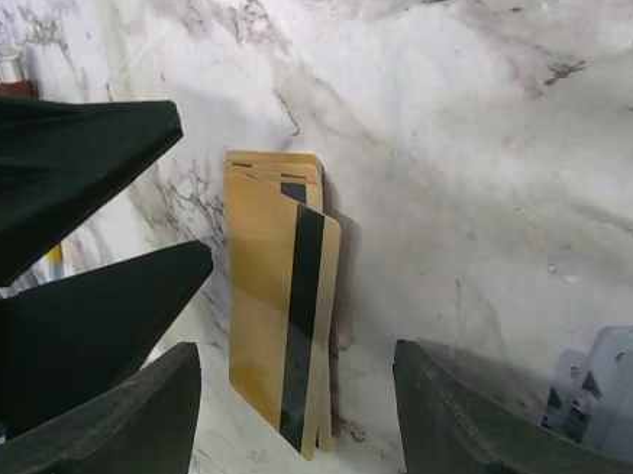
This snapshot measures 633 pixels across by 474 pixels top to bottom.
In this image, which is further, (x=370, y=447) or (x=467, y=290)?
(x=370, y=447)

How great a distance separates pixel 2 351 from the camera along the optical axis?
19.3 cm

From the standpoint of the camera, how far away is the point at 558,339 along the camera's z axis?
115mm

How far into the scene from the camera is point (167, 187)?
0.254 metres

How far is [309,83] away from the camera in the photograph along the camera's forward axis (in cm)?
16.6

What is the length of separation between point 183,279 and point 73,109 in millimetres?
75

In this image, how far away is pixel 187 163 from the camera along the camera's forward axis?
0.769 feet

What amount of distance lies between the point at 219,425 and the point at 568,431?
177 millimetres

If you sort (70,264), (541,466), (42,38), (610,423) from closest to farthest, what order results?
(541,466)
(610,423)
(42,38)
(70,264)

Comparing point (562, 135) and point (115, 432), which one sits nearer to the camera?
point (115, 432)

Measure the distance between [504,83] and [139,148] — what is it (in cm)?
9.3

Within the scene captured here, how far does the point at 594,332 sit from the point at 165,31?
19.4cm

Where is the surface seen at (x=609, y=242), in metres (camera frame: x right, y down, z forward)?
(0.054, 0.001, 0.105)

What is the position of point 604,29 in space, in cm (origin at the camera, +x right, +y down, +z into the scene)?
(5.0, -3.6, 10.1)

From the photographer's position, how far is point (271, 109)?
7.18 inches

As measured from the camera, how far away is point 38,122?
0.157 meters

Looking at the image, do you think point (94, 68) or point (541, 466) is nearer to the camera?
point (541, 466)

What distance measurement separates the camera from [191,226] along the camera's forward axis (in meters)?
0.241

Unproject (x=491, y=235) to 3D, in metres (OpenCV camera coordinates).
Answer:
(0.038, 0.000, 0.125)

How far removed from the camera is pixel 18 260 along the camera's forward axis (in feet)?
0.431

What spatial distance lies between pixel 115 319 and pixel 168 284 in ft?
0.074

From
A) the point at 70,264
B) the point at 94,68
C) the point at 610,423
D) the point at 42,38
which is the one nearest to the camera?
the point at 610,423

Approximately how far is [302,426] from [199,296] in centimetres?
8.5
